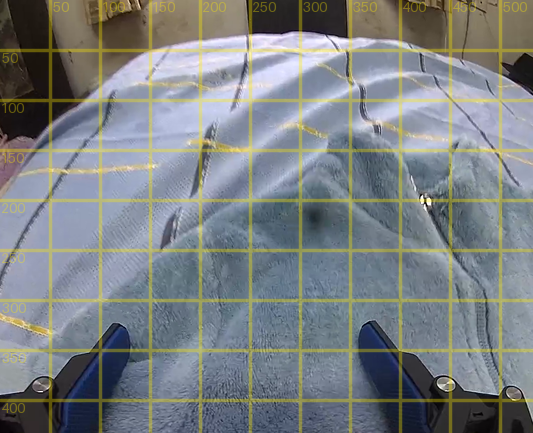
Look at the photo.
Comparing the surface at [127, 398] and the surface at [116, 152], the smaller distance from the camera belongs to the surface at [127, 398].
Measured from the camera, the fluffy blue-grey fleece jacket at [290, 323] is 11 centimeters away.
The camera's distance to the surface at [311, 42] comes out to 44 centimeters.
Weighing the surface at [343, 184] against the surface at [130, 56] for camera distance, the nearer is the surface at [343, 184].
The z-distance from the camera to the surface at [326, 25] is 99 centimeters.
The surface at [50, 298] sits 14 centimeters from the camera.
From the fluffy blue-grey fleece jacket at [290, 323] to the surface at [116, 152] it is 23 centimeters.
